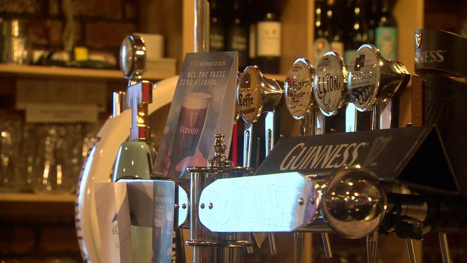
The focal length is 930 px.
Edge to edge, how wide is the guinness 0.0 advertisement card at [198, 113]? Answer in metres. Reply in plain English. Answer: 0.10 meters wide.
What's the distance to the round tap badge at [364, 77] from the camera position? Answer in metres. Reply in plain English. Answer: Depth: 1.15 meters.
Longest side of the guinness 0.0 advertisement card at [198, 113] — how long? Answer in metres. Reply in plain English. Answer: About 0.20 meters.
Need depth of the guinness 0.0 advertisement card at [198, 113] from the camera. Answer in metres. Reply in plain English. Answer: The guinness 0.0 advertisement card at [198, 113] sits about 1.42 meters away.
